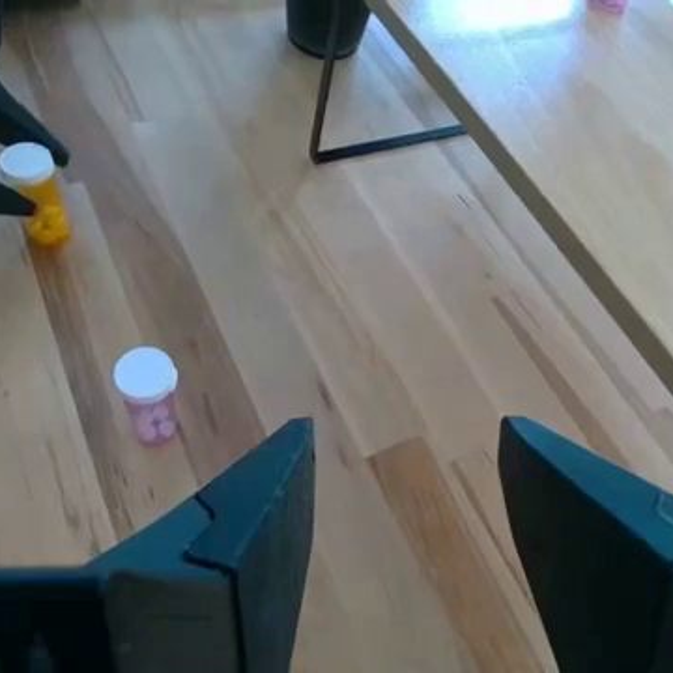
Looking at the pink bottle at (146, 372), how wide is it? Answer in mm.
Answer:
roughly 21 millimeters
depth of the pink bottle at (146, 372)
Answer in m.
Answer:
roughly 0.275 meters
